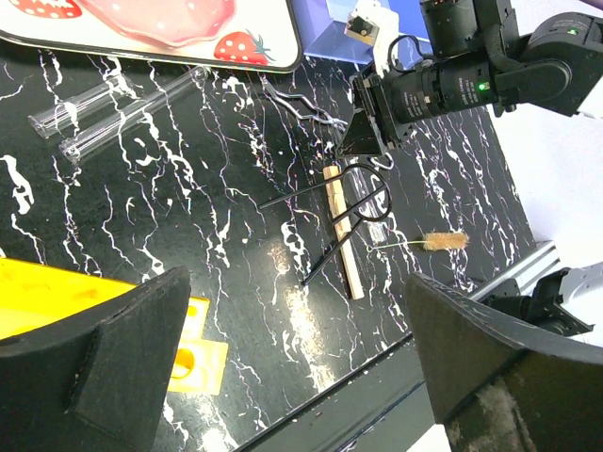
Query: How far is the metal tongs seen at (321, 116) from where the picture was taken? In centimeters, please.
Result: 51 centimetres
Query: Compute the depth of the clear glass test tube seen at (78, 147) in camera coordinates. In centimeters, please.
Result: 34 centimetres
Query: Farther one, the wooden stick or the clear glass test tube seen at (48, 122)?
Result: the wooden stick
